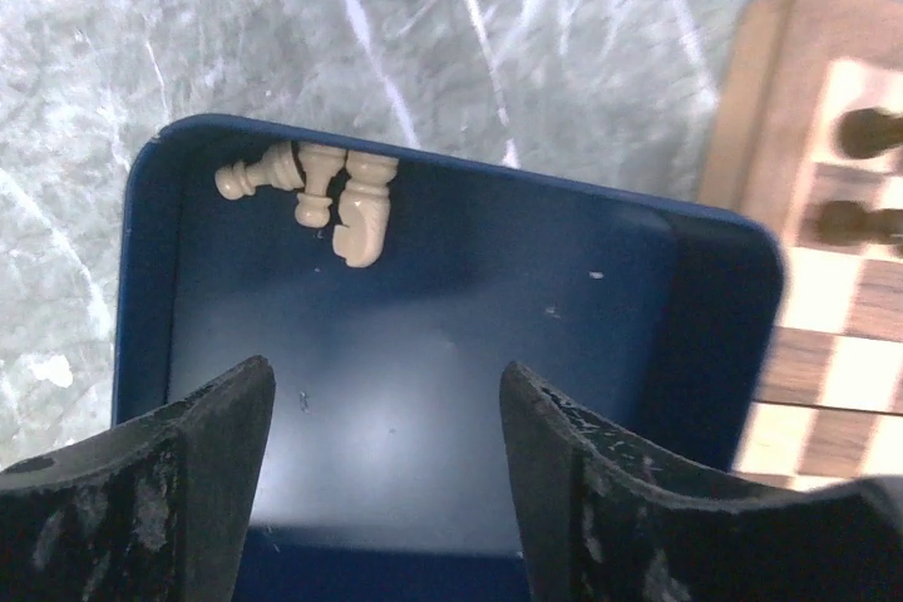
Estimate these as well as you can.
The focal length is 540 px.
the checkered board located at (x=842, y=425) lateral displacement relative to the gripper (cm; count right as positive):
+17.7
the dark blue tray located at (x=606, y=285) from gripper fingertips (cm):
10.4
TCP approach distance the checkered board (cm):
1.7
